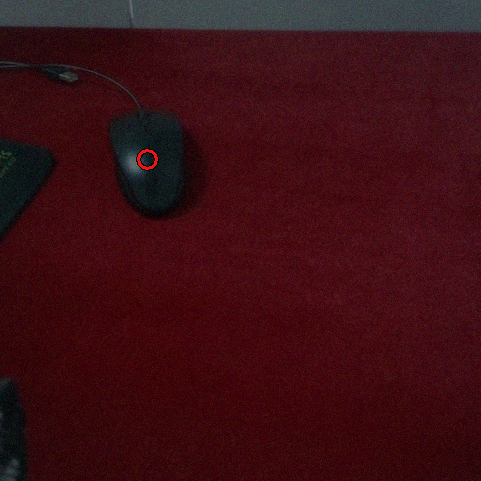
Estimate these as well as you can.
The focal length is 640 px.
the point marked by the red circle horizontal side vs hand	left
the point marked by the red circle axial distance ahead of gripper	0.37 m
